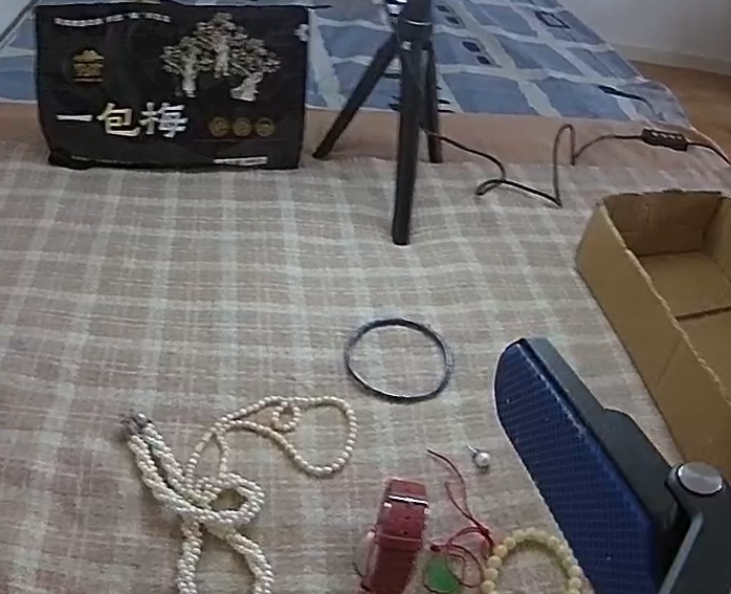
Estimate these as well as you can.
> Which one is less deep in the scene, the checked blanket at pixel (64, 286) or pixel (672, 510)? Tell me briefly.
The closer one is pixel (672, 510).
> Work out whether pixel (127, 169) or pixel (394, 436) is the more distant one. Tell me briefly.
My answer is pixel (127, 169).
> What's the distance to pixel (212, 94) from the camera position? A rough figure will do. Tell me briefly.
Somewhere near 0.52 metres.
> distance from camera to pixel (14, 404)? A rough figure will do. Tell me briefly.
It's roughly 0.34 metres from the lens.
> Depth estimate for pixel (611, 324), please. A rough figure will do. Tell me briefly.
0.48 metres or so.
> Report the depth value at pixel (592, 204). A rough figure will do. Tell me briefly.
Depth: 0.61 metres.
